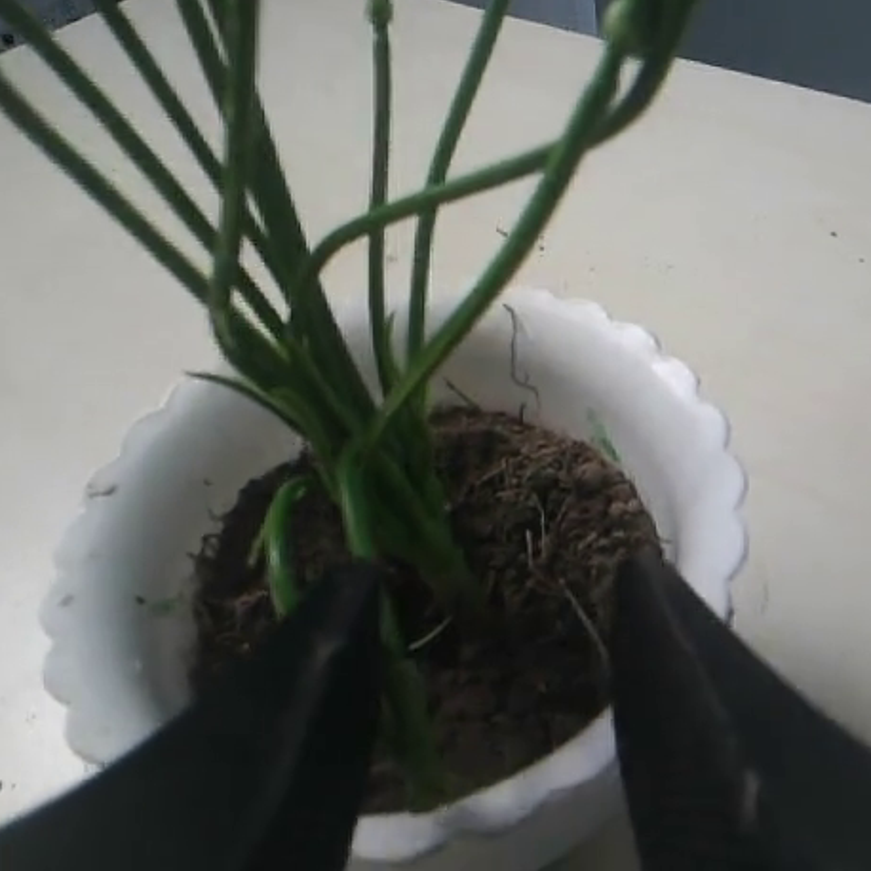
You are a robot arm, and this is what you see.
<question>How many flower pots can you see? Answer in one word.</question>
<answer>One</answer>
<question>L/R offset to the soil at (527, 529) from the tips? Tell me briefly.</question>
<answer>For the soil at (527, 529): 0.6 cm to the right.</answer>
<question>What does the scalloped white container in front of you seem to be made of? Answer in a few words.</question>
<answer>Probably white plastic</answer>
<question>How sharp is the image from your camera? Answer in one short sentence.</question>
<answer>The image is somewhat soft and slightly blurry.</answer>
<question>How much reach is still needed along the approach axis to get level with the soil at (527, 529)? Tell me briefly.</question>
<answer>7.2 cm in the pointing direction.</answer>
